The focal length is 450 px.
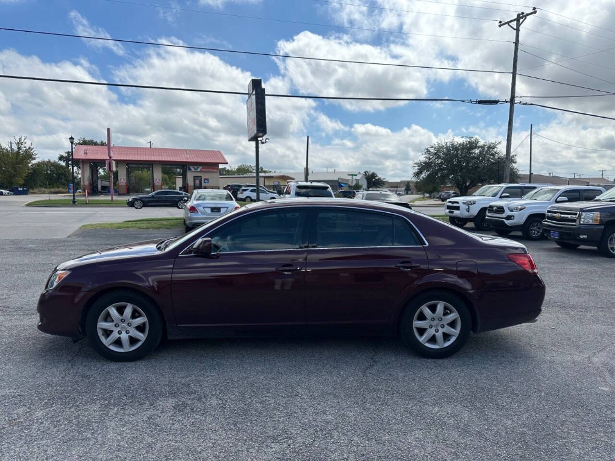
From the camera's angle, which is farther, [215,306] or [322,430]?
[215,306]

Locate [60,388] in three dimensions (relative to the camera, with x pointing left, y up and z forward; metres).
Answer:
(2.04, -1.31, 3.71)

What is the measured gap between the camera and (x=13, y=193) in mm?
64312

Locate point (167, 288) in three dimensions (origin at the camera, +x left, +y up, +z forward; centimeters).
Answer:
(131, -54, 422)

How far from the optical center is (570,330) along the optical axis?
535cm

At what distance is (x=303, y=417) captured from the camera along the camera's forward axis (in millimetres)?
3316

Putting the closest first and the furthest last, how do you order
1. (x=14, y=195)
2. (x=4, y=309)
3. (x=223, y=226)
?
(x=223, y=226)
(x=4, y=309)
(x=14, y=195)

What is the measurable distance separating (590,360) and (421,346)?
1.68 metres

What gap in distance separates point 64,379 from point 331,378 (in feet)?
7.61

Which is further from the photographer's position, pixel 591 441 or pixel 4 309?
pixel 4 309

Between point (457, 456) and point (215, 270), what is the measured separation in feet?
8.31

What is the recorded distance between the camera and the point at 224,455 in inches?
112

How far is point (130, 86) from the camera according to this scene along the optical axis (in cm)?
1788

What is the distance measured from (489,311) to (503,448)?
1717 mm

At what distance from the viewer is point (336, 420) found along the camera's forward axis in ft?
10.7

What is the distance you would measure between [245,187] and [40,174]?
53.0 metres

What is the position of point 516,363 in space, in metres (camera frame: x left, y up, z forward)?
(-2.04, -1.30, 4.39)

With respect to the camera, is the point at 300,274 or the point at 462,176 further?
the point at 462,176

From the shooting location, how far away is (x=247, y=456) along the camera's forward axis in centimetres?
283

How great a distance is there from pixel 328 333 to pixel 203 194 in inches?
511

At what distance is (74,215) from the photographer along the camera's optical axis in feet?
73.6

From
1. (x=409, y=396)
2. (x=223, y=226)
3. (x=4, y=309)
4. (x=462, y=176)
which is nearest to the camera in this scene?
(x=409, y=396)

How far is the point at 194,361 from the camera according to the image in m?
4.30
